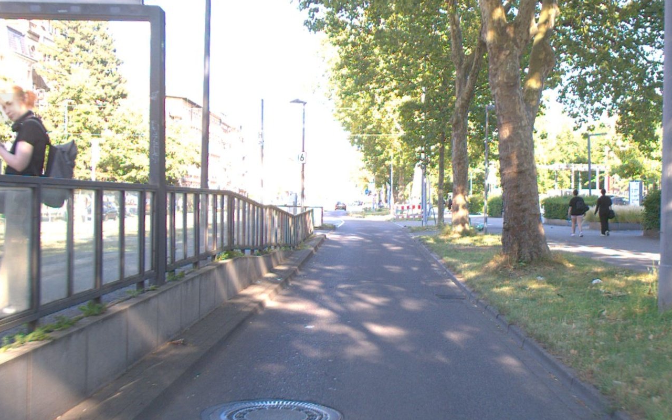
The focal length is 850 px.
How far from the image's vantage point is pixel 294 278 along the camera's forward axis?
17.1m

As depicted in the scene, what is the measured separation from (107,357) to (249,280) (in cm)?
743

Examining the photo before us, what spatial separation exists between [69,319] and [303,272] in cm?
1265

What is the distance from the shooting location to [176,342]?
27.3ft

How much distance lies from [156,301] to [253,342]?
1859 millimetres

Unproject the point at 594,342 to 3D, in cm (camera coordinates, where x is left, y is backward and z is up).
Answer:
(-263, -851, -129)

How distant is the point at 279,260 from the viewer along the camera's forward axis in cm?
1833

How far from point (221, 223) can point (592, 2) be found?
1489cm

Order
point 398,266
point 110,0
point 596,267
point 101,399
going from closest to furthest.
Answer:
point 101,399, point 110,0, point 596,267, point 398,266

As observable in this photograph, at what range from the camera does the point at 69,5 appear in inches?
335

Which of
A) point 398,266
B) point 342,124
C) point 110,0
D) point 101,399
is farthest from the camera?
point 342,124

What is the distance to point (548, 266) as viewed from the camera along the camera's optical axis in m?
16.0

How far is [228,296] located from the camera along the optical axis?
1169cm

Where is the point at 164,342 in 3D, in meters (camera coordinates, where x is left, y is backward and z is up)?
(1.59, -8.05, -1.18)

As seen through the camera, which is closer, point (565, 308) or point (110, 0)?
point (110, 0)

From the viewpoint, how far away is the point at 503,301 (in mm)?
12499

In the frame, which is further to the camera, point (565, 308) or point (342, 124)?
point (342, 124)

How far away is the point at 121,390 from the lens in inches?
249

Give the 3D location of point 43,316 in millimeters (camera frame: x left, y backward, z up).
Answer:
(1809, -5399, -632)

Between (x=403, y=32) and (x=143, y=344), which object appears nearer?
(x=143, y=344)

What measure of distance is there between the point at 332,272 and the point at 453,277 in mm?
2701

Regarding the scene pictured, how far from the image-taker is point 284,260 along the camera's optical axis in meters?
19.6

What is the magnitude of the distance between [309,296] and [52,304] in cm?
854
